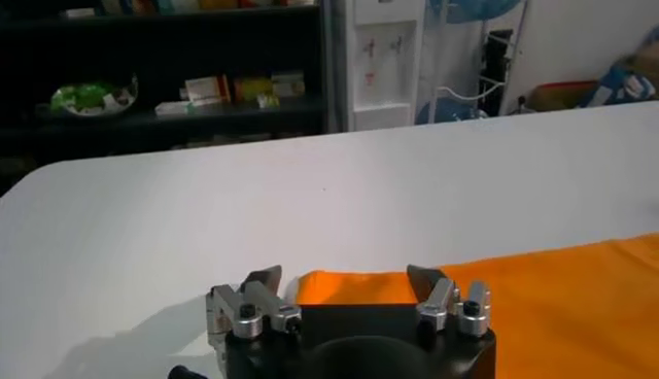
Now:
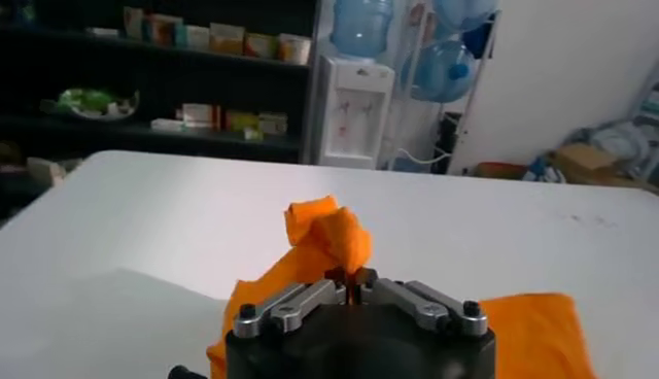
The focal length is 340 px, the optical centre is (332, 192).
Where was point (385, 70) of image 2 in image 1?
out of view
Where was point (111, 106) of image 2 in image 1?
[107, 99]
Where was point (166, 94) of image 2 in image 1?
[165, 73]
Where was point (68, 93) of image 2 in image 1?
[60, 92]
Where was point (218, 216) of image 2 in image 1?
[205, 257]
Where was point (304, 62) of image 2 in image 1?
[311, 1]
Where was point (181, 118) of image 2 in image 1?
[187, 98]
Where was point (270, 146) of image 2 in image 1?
[288, 112]
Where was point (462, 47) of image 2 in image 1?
out of view
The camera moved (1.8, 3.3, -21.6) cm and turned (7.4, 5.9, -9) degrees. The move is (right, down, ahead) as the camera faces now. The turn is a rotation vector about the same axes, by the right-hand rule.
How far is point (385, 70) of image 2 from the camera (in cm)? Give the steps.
In image 1: out of view, so can't triangulate
Depth ≈ 148.9 cm
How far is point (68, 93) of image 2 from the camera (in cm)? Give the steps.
In image 1: (60, 92)
Lens distortion: small
With the camera's turn undone = (60, 92) rotated by (-7.4, -5.9, 9) degrees = (27, 86)
Disparity in x = 27 - 68 = -41 px
Pixels from centre = 27 - 332 = -305 px
Depth = (focal length · move right - pixels from centre · move ahead) / disparity = (340 · 1.8 - (-305) · (-21.6)) / (-41) = (612 - 6588) / (-41) = -5976 / (-41) = 145.8 cm
